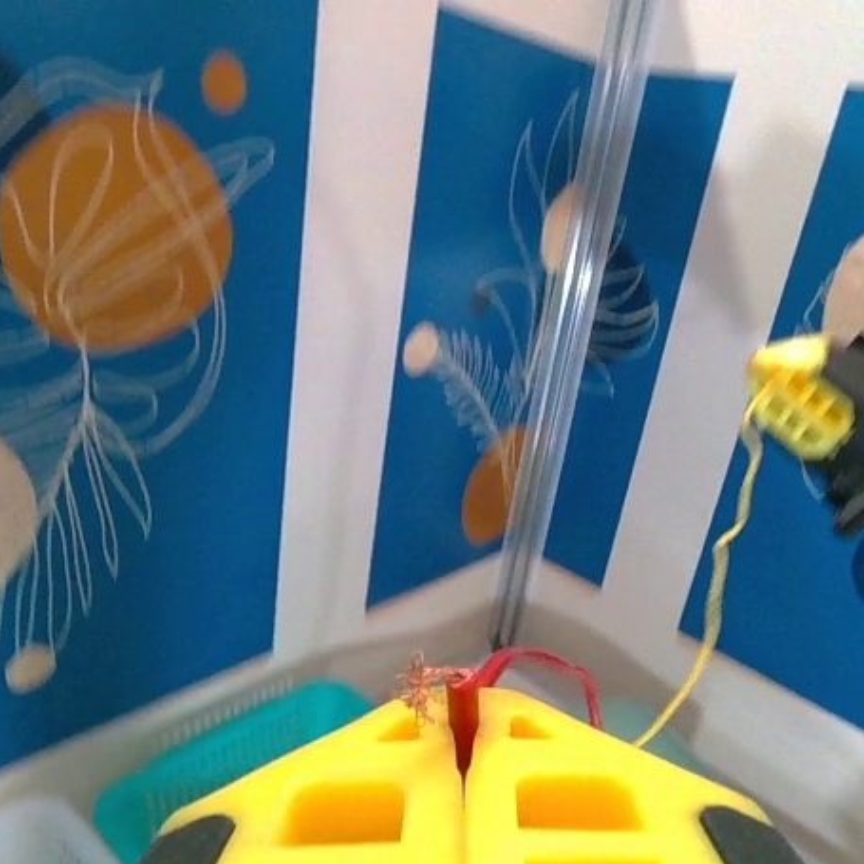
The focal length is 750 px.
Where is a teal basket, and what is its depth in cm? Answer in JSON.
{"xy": [139, 802], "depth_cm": 61.9}
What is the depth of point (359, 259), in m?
0.665
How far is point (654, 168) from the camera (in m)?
0.834
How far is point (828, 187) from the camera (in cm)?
72.5
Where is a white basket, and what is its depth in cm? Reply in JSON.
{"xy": [29, 859], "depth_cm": 57.6}
